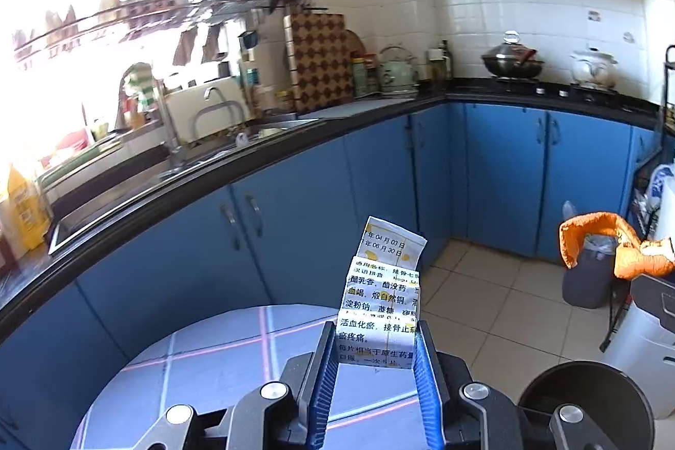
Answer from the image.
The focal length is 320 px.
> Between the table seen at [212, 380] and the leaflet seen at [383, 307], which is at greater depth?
the table
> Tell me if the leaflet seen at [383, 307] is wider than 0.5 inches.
yes
